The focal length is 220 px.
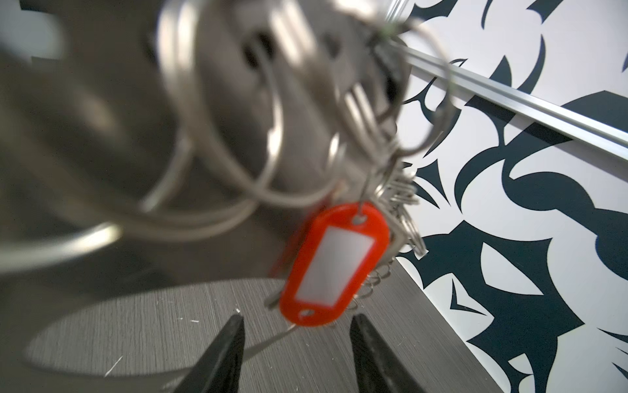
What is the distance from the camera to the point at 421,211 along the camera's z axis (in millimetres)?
583

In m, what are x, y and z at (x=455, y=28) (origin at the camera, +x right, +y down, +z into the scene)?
(0.370, -0.380, 0.521)

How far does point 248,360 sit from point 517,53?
701 millimetres

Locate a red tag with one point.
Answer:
[334,262]

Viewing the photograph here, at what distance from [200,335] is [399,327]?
0.36 metres

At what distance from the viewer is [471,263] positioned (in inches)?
19.53

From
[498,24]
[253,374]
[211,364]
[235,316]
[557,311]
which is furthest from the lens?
[498,24]

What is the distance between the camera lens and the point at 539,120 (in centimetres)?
39.6

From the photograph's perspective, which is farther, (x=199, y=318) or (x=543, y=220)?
(x=543, y=220)

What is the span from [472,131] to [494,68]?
12.2 cm

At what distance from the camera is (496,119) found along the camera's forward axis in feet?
1.53

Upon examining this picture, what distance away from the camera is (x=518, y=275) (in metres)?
0.44

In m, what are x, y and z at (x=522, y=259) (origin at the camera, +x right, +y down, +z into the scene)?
(0.441, 0.111, 0.433)

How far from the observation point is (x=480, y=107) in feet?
1.60

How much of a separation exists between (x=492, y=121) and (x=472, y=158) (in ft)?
0.26

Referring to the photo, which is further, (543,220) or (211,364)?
(543,220)

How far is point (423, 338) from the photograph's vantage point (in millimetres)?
432

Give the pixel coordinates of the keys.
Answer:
(403, 194)

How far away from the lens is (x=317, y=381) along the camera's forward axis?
297 millimetres
